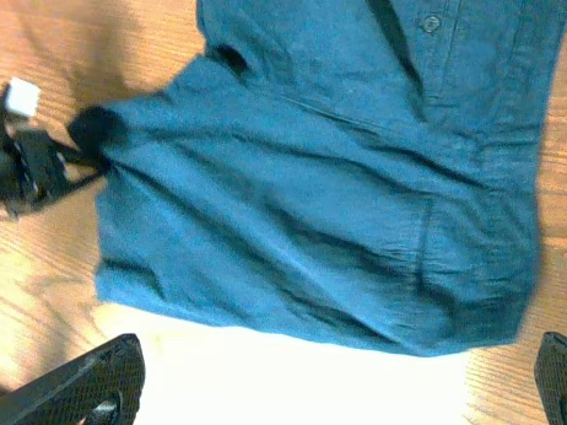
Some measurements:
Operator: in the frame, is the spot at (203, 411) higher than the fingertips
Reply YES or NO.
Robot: NO
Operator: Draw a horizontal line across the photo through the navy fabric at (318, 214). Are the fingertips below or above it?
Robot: below
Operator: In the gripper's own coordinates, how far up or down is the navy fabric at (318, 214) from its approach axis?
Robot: down 3.8 inches
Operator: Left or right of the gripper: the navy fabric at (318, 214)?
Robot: left
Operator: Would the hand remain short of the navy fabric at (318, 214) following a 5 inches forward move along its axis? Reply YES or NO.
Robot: YES
